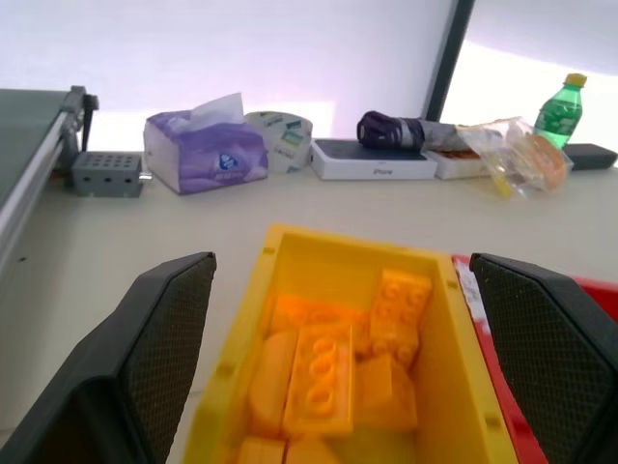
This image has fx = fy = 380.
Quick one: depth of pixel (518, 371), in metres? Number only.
0.080
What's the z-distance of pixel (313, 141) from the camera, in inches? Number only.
22.1
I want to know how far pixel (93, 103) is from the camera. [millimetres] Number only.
483
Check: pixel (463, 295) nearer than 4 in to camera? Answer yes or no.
No
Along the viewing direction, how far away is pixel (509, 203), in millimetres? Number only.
528
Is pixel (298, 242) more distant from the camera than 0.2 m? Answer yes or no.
Yes
